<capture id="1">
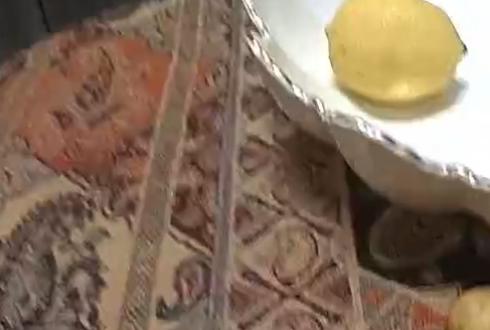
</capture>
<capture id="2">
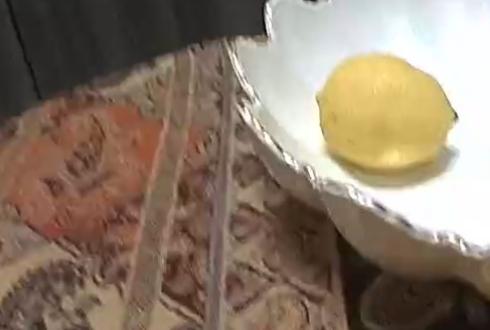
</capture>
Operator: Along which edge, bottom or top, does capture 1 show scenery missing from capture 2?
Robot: Bottom
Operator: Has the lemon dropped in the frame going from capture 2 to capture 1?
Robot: No
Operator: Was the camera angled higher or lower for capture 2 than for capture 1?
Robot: Higher
